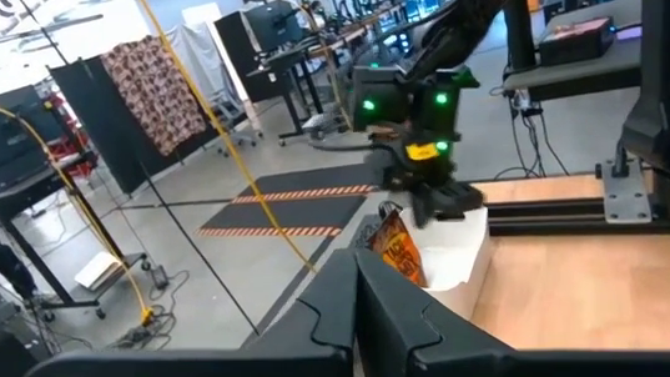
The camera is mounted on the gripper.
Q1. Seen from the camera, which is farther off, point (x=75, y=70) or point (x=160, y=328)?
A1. point (x=75, y=70)

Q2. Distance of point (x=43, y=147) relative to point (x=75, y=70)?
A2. 9.4 ft

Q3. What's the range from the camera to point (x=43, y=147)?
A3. 7.9 ft

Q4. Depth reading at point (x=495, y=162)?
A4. 8.7 ft

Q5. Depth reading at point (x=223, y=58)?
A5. 16.9 ft

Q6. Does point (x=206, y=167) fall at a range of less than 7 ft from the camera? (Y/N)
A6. N

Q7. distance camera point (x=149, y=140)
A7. 17.6 ft

